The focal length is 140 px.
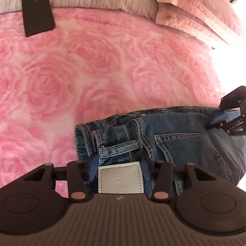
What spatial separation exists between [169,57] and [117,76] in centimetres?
19.7

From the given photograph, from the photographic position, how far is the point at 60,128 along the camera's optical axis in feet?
0.587

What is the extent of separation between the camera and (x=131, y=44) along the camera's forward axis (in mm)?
301

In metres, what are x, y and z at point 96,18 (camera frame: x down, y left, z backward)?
(-0.283, 0.071, -0.293)

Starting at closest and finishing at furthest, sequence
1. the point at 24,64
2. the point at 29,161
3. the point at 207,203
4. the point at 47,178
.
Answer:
the point at 207,203 < the point at 47,178 < the point at 29,161 < the point at 24,64

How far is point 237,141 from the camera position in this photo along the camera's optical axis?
35.5 centimetres

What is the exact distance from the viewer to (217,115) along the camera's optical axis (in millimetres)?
314

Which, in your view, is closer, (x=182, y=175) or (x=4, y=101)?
(x=182, y=175)

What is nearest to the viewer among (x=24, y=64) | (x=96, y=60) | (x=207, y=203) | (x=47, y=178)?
(x=207, y=203)

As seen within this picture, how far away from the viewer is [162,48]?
0.349 metres

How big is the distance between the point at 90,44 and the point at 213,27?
524mm

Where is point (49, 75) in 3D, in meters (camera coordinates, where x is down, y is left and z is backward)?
(-0.079, 0.120, -0.198)

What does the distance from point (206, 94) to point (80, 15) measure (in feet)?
1.401

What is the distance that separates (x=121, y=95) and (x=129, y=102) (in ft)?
0.062

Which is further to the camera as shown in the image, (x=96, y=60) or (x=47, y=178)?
(x=96, y=60)

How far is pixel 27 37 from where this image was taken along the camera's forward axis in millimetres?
200

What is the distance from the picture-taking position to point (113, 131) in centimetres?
19.1

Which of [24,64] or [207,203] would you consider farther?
[24,64]

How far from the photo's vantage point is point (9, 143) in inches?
5.54

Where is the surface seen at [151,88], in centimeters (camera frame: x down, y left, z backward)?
(-6.9, -5.8, -27.3)

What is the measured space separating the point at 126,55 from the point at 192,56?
0.977 feet

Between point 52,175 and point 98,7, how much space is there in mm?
441

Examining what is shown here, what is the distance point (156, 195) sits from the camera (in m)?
0.061
